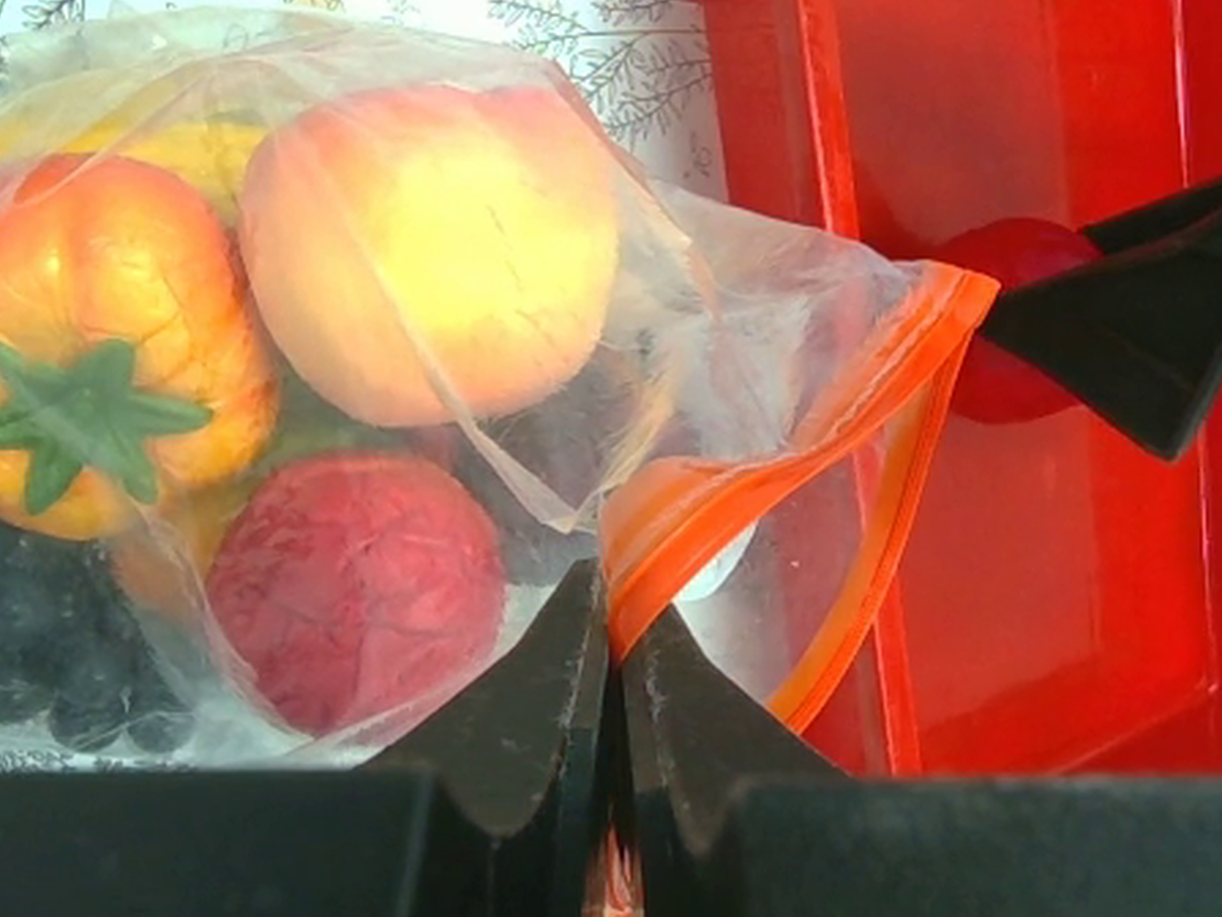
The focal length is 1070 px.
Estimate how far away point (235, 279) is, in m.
0.210
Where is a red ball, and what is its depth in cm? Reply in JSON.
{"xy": [355, 588], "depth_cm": 22.0}
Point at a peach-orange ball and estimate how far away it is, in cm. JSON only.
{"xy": [429, 219], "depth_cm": 21.2}
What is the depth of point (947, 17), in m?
0.419
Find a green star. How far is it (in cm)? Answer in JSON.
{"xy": [80, 418], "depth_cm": 20.9}
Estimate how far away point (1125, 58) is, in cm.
46.8
